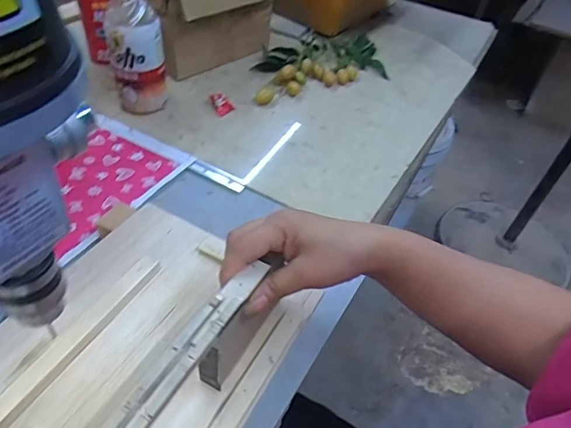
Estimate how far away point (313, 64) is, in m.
0.75
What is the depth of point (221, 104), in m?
0.67
